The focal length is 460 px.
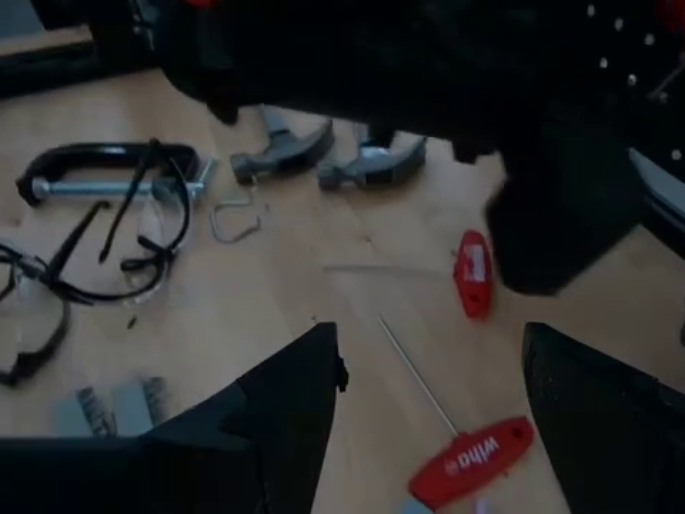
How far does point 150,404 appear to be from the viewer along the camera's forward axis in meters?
0.285

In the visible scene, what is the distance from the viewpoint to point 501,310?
32.2cm

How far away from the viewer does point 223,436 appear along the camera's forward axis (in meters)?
0.059

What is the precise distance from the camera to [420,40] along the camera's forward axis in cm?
16.3

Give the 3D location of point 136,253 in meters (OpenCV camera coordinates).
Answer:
(-0.162, -0.003, 0.378)

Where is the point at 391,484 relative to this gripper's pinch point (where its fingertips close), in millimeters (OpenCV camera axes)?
(7, 106, 143)

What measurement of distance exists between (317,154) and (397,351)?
0.713 ft

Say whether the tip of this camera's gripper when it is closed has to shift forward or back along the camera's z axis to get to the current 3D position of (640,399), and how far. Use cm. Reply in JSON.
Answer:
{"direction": "back", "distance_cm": 4.4}

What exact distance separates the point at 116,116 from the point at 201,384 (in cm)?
36.4

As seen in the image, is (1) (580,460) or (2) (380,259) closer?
(1) (580,460)

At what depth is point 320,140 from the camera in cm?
43.8

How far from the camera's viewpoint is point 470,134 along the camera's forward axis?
190 millimetres

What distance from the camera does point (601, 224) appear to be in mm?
140

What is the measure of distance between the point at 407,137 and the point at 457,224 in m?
0.131

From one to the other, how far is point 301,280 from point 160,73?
39.5 cm

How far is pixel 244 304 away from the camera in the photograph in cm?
34.1

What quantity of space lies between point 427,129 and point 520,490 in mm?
197

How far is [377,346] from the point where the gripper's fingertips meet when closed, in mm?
206

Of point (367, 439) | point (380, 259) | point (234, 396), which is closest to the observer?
point (234, 396)

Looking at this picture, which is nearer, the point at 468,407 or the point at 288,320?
the point at 468,407

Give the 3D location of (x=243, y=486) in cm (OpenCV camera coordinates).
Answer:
(-1.2, 2.7, 5.6)

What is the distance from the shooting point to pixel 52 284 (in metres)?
0.292

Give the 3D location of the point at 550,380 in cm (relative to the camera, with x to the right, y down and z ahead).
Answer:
(4.0, 2.4, 8.6)

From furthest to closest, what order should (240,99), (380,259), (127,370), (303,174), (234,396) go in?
1. (303,174)
2. (380,259)
3. (127,370)
4. (240,99)
5. (234,396)

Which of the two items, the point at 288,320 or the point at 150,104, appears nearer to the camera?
the point at 288,320

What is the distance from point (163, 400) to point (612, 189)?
0.894 ft

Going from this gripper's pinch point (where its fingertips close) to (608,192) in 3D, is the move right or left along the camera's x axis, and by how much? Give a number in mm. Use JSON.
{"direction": "right", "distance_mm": 64}
